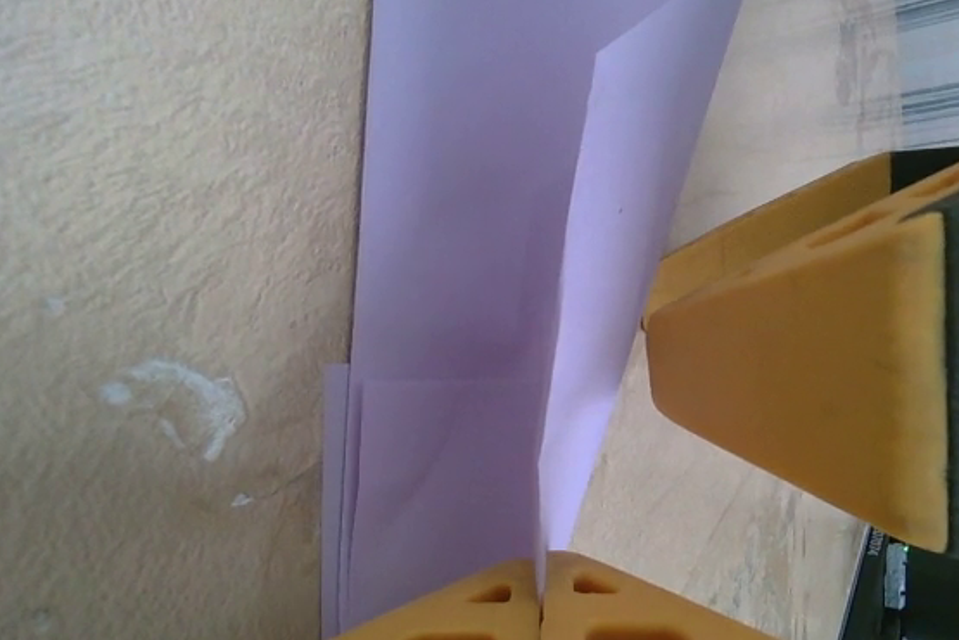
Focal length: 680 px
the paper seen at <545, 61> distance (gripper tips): 3.6 in
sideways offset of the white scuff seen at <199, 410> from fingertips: left by 1.4 in
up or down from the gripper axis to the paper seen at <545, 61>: up
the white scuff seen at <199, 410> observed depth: 2.9 in
